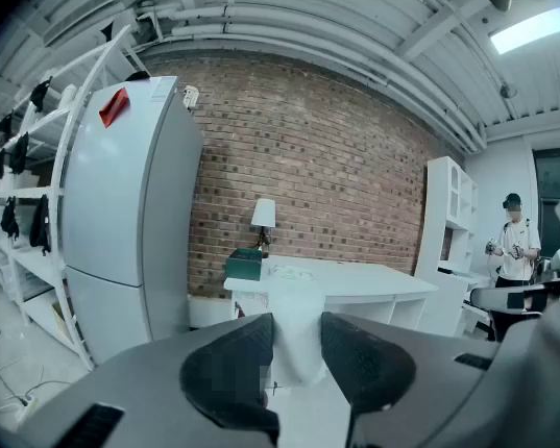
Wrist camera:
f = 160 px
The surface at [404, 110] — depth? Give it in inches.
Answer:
56.1
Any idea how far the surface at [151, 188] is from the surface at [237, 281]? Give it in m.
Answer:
0.545
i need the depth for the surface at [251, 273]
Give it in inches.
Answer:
25.1
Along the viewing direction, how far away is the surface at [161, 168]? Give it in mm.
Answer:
626
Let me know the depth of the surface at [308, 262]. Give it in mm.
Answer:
1129
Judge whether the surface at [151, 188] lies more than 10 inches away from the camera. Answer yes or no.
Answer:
yes
